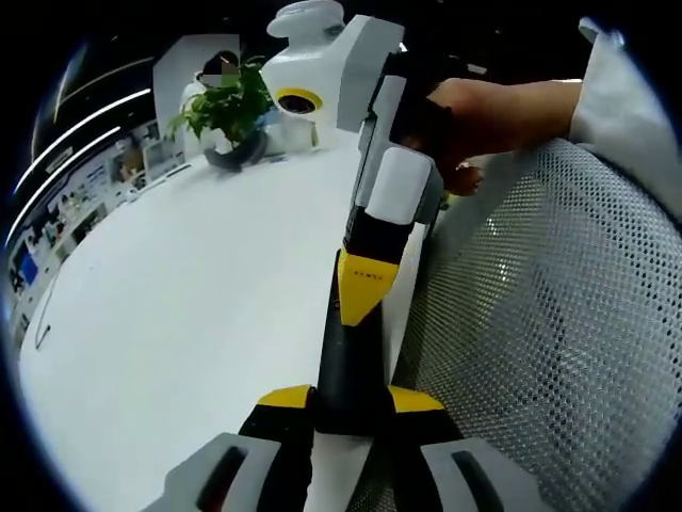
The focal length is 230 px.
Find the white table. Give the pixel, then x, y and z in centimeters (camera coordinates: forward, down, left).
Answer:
[193, 299], at (17.5, 2.3, 15.2)

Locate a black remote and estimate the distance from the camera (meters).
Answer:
(346,363), 0.118 meters

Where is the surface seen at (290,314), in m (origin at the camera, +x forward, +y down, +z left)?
(0.166, 0.030, 0.048)

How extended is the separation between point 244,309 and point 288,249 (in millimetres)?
82

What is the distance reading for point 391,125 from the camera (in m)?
0.071

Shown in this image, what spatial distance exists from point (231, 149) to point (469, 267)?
64.7 centimetres

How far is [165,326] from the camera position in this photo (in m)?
0.150

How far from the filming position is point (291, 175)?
0.394 metres

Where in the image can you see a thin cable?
[38, 344]

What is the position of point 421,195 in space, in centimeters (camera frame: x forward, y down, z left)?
(8.1, -3.1, -2.7)

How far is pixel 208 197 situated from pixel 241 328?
1.108ft

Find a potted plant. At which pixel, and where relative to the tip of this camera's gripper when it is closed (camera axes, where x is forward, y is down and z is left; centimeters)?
(229, 112), offset (29.5, -48.4, 32.7)

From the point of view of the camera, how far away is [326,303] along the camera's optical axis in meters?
0.173

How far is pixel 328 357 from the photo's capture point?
0.405 ft

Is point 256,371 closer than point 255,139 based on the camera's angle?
Yes

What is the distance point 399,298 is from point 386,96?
14.0cm

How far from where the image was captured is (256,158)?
0.492 metres

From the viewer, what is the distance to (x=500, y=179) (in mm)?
134

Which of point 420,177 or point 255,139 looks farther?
point 255,139

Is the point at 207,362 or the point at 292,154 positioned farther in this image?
the point at 292,154

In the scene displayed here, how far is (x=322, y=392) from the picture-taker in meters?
0.111
